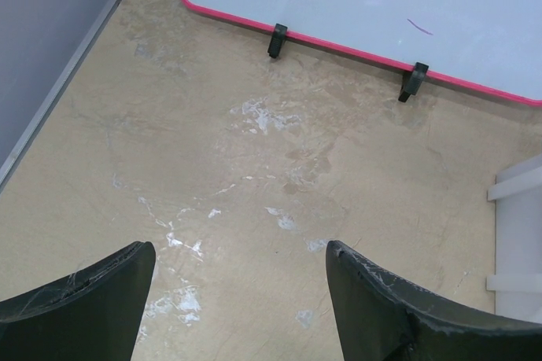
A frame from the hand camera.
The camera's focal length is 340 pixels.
How far off are the gripper fingertips from the white bin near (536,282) (centimetres)? Return JSON.
Answer: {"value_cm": 25.7}
